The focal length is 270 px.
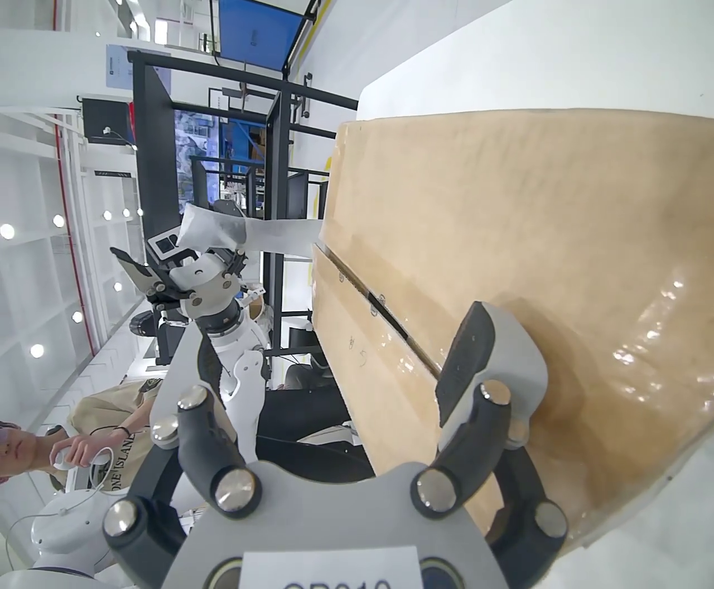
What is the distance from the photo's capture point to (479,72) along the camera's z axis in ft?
0.95

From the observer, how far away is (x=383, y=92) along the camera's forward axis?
48.8cm

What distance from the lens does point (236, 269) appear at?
0.32m

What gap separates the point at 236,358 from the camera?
0.39m

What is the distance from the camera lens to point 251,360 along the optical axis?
15.85 inches

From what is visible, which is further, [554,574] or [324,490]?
[554,574]

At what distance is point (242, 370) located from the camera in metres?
0.40

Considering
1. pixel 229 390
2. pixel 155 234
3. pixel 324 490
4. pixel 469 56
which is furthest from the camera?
pixel 155 234

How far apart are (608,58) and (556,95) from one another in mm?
45

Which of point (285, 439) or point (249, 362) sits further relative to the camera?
point (285, 439)

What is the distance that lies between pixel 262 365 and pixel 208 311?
138mm

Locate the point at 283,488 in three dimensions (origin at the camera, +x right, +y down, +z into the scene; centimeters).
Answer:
(-1.4, 4.4, 6.0)

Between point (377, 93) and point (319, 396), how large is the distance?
2.750 feet

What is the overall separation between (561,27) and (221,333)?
481 mm

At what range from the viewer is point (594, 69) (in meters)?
0.18

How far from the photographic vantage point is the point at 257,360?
0.41m

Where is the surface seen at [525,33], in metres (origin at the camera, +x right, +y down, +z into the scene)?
(0.177, -0.256, 0.234)
